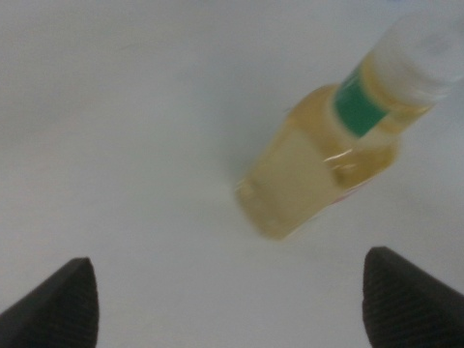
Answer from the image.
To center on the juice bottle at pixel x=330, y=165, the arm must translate right.
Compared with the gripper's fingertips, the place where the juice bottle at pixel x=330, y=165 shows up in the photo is higher.
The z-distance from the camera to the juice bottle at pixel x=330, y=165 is 259mm.
